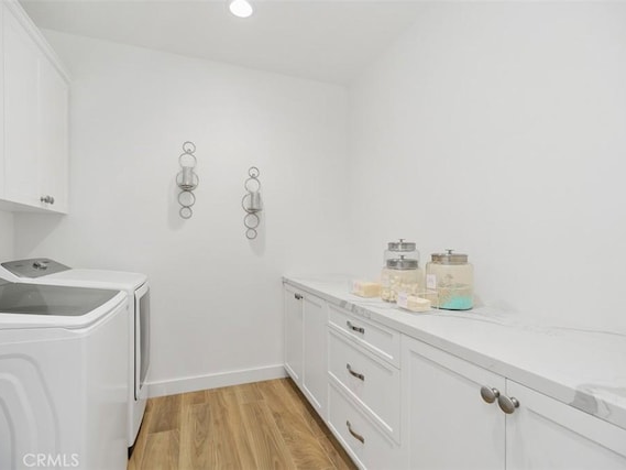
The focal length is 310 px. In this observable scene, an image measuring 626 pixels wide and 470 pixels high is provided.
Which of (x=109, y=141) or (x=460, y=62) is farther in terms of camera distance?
(x=109, y=141)

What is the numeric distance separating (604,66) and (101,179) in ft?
8.91

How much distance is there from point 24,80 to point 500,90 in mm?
2314

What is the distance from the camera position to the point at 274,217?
262 centimetres

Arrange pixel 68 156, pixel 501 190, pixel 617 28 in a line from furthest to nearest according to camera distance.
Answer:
pixel 68 156 → pixel 501 190 → pixel 617 28

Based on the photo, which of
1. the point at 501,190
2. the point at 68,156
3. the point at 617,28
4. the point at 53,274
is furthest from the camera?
the point at 68,156

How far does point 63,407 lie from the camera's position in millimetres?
950

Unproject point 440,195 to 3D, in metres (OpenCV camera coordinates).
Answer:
(0.73, -0.23, 1.81)

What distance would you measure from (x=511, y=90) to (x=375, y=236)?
1279mm

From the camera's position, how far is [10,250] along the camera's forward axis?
6.47 feet

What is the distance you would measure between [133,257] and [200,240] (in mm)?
469

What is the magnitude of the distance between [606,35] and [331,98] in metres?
2.01

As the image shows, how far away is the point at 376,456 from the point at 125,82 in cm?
275

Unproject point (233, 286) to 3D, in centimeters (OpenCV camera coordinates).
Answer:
(-63, 41, 249)

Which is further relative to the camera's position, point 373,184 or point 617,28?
point 373,184

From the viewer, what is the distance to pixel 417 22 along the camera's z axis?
1990mm

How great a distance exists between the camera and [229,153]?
249 centimetres

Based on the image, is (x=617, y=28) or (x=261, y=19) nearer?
(x=617, y=28)

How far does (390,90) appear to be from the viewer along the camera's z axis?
228 cm

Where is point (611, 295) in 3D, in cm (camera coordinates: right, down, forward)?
(102, 21, 108)

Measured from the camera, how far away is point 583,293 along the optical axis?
1.15m

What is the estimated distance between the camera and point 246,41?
86.8 inches

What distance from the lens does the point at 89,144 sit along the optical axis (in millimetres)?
2150
